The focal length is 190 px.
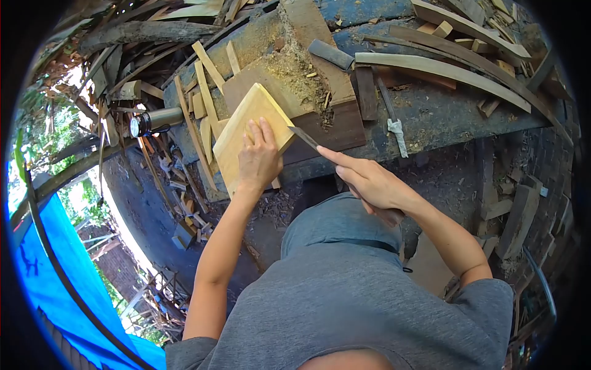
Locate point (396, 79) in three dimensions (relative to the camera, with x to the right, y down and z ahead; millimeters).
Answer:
(300, -321, 450)

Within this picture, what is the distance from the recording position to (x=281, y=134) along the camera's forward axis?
0.371 meters

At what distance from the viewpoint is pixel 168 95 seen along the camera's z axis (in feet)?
2.181

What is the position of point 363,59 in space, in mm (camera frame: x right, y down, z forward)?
(172, -330, 393)

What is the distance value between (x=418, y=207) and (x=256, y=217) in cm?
151.5

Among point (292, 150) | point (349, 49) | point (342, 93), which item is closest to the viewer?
point (342, 93)

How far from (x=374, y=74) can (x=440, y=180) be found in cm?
103.1

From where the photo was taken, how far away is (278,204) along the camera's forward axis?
1.554 metres

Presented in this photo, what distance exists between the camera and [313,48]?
1.098 ft

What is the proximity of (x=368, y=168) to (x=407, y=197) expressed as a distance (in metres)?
0.073

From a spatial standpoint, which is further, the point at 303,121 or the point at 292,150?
the point at 292,150

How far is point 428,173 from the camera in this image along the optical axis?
1067mm

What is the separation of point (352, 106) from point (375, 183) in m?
0.238

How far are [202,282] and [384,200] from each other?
0.323 meters

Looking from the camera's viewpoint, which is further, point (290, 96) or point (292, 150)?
point (292, 150)

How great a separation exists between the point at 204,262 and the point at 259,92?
0.373 metres

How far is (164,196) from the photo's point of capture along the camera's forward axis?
130.0cm

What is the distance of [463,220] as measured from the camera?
1092 mm

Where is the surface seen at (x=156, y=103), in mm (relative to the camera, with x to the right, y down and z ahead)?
(-1258, -735, 1223)

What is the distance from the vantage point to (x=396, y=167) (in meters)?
1.116

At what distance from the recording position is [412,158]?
1.042m

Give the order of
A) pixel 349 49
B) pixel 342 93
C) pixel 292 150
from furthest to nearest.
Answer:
pixel 292 150 → pixel 349 49 → pixel 342 93

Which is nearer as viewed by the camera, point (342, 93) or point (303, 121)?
point (342, 93)
